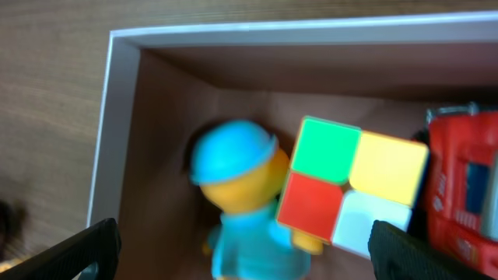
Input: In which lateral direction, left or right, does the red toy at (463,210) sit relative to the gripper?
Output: Right, I think.
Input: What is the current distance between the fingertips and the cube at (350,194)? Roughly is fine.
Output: 5cm, roughly.
